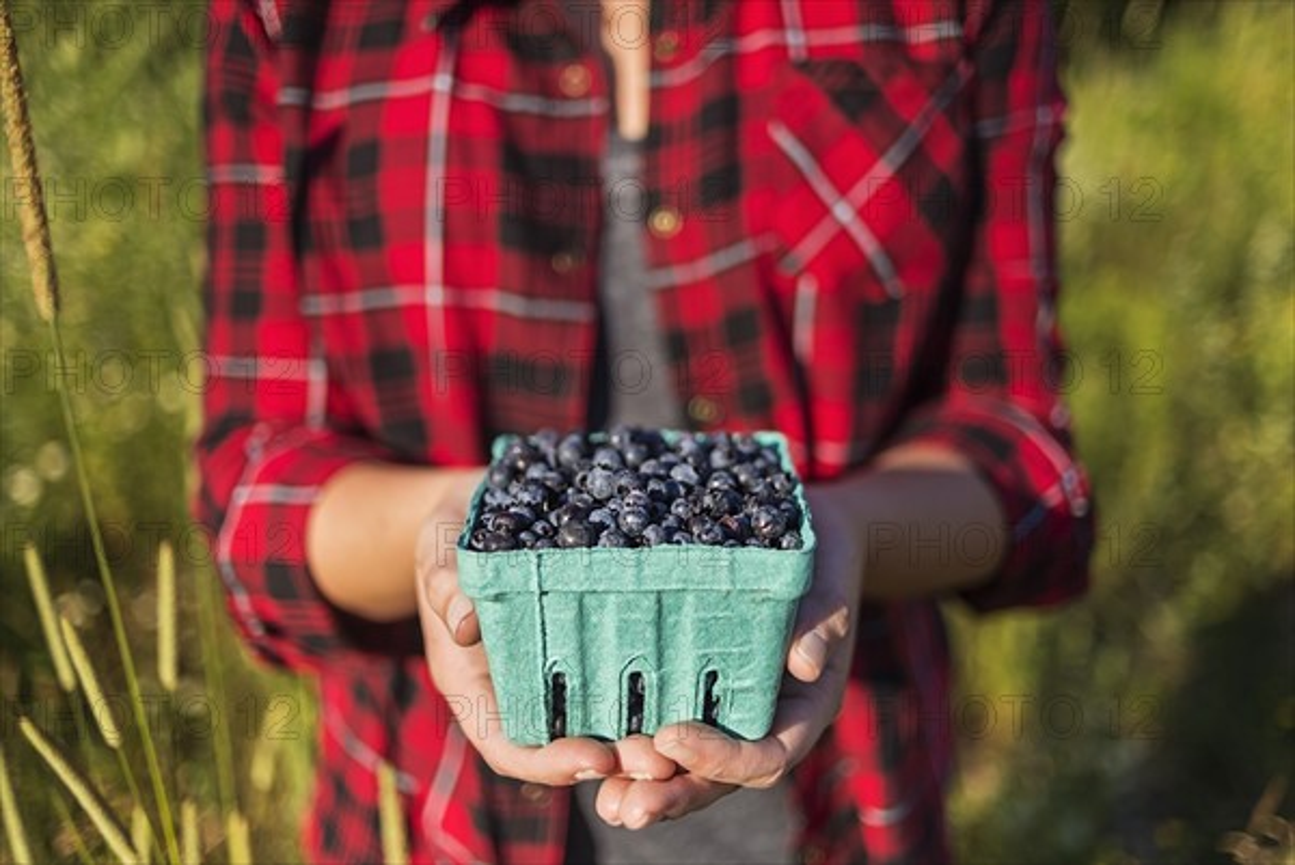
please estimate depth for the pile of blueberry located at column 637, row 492 57.4 cm.
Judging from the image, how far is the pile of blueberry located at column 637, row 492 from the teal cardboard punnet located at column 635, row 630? 4.6 cm.
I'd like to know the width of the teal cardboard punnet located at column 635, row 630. 10.3 cm.
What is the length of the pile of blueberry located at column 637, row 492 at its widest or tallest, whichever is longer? 10.3 cm.
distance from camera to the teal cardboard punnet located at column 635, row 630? 57.6 cm.
